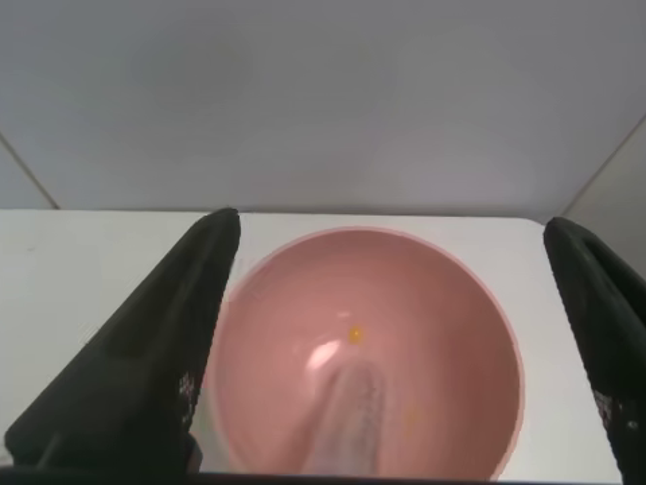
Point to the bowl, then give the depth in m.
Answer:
(392, 303), 0.269 m

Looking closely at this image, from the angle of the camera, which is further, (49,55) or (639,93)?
(639,93)

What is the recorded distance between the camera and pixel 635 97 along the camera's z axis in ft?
0.838

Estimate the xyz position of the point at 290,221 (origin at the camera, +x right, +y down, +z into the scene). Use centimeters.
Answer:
(-2.4, -1.6, 33.6)

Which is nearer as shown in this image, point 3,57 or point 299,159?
point 3,57

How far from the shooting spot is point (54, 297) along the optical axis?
296 millimetres

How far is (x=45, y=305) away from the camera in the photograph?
0.960ft

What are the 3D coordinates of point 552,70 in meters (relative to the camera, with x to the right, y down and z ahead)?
(0.130, -0.098, 0.239)

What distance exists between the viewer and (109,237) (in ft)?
1.060

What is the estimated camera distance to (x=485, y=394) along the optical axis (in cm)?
21.7

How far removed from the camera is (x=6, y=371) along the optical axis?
0.882 feet

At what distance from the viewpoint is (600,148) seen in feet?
0.954

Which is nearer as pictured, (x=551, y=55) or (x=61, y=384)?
(x=61, y=384)

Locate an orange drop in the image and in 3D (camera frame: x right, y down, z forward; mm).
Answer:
(355, 336), at (21, 59, 273)

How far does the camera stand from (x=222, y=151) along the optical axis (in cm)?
28.7

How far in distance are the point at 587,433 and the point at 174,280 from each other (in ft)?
0.921

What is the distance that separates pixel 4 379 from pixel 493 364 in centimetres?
27.8

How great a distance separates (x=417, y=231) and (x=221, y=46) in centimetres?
19.1

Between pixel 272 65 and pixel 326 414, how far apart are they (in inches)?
7.68
